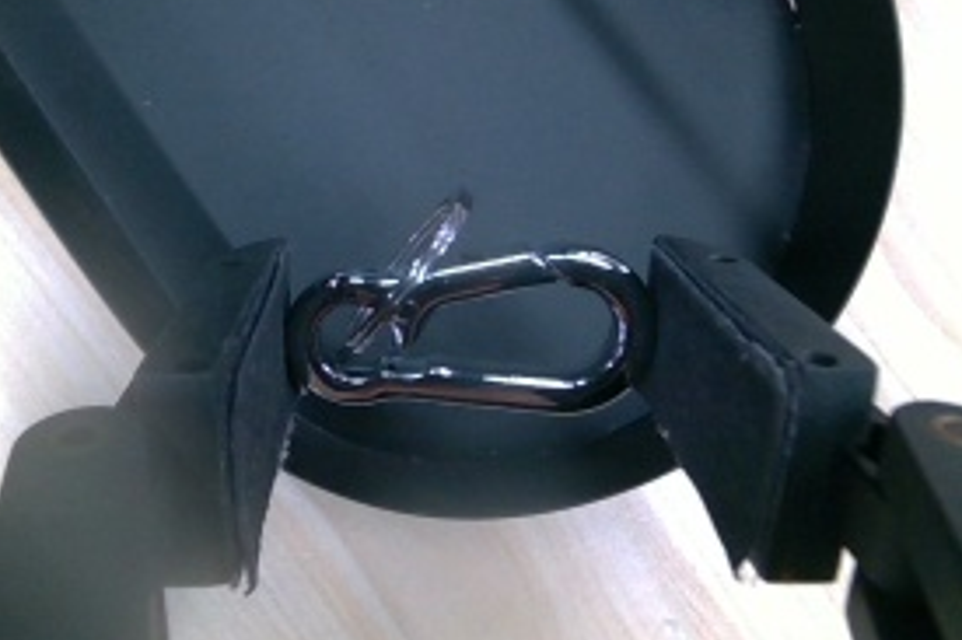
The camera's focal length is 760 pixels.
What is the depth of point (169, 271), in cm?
16.6
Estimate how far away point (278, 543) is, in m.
0.167
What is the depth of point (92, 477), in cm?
6.2
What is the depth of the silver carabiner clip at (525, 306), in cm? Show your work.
Physical span ≈ 4.4 cm
Opposite edges: (303, 296), (649, 312)
Span in the image = √((649 − 303)² + (312 − 296)²) = 346 px
Distance from the camera = focal length × physical span ÷ span in the image = 760 × 4.4 ÷ 346 = 9.7 cm
